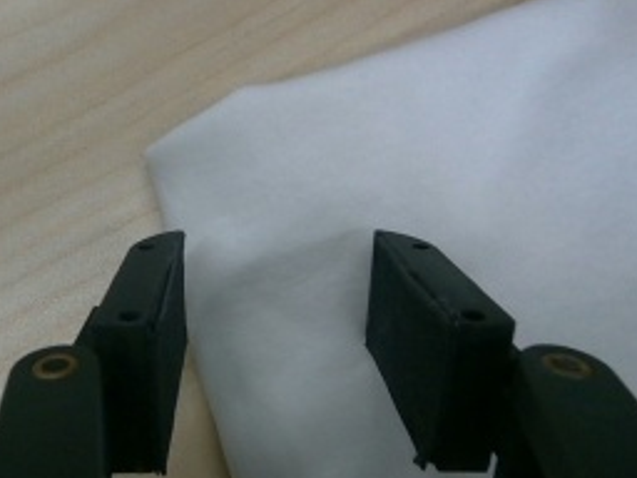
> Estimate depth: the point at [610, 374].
2.7 inches
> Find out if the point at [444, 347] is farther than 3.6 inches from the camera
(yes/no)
No
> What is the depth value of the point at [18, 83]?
5.0 inches
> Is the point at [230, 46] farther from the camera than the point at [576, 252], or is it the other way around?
The point at [230, 46]
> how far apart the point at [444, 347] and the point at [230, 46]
3.9 inches
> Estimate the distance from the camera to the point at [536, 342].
4.2 inches
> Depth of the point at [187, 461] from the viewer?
4.4 inches
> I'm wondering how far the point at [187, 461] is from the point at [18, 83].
4.0 inches
